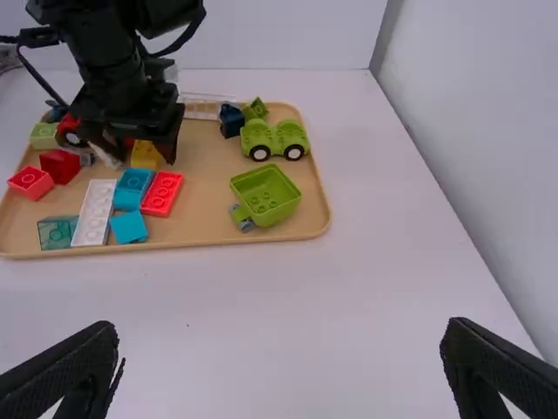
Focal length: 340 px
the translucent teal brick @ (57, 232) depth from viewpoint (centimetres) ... 37
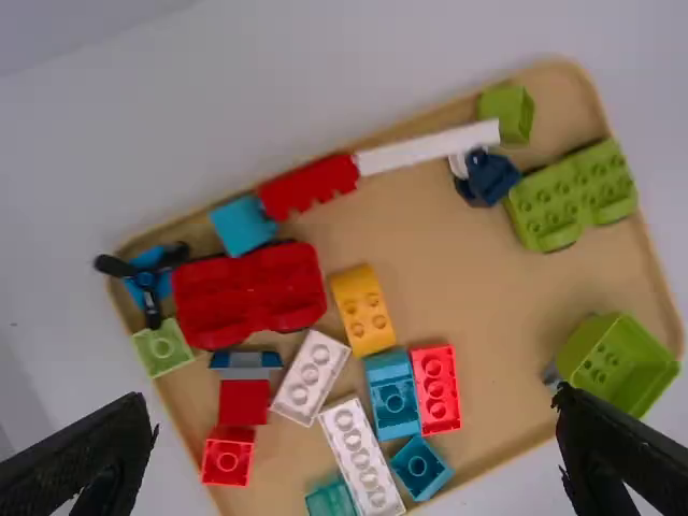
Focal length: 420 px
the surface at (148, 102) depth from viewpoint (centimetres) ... 29
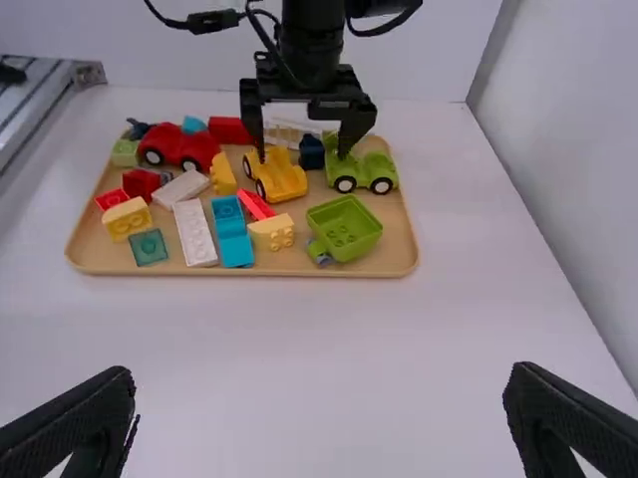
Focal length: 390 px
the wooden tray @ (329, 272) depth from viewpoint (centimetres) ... 42
